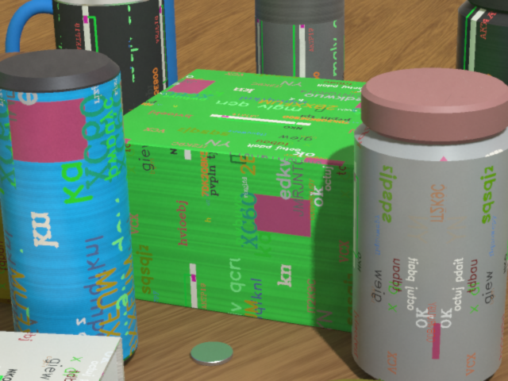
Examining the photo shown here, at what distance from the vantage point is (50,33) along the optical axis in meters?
3.826

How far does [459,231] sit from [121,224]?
5.48 inches

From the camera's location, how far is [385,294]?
1.507 feet

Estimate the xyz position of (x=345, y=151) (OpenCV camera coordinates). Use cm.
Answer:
(4.1, -1.8, 51.3)

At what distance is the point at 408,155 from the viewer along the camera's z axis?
0.434 meters

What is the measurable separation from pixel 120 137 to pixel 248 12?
3651 mm

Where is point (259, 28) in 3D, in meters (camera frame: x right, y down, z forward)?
(0.003, -0.099, 0.702)

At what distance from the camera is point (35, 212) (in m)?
0.460

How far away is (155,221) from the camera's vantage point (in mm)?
542

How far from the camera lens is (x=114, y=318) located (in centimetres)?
48.6

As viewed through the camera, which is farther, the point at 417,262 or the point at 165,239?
the point at 165,239

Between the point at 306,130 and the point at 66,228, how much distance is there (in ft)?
0.446

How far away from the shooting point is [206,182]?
0.525 m

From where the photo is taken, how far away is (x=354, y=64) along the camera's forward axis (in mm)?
3372

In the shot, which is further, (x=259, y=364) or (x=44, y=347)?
(x=259, y=364)

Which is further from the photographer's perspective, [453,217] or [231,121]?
[231,121]

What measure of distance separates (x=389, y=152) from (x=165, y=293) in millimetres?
163
